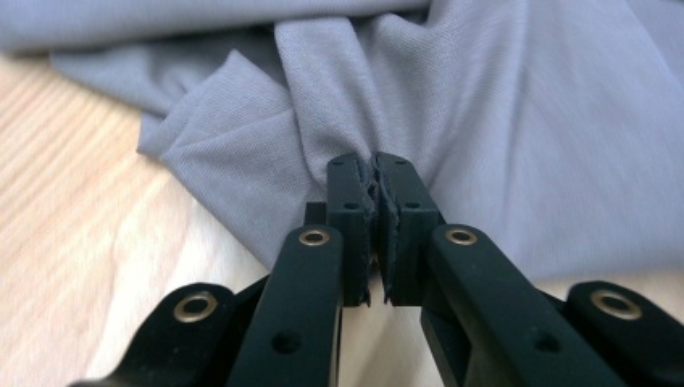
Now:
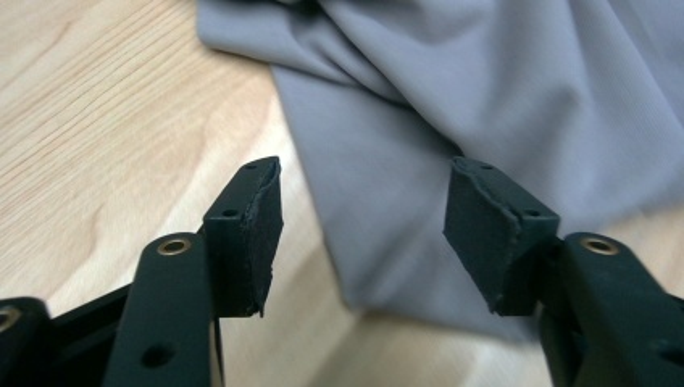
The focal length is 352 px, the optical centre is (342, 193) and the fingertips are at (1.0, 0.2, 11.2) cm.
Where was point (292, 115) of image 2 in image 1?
[208, 206]
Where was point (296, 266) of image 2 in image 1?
out of view
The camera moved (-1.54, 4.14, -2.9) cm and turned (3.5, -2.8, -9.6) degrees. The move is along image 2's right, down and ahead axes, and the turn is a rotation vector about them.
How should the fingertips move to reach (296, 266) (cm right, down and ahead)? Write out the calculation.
Match in image 1: out of view, so can't triangulate
Depth ≈ 12.6 cm
Right of the camera = (x − centre x) × depth / focal length = (296 − 342) × 12.6 / 352 = -1.6 cm
Down from the camera = (y − centre y) × depth / focal length = (266 − 193) × 12.6 / 352 = 2.6 cm
From the fingertips = (right, down, depth) − fingertips = (-1.6, 2.6, 12.6) − (1.0, 0.2, 11.2) = (-2.6, 2.4, 1.4) cm
Between the fingers? no
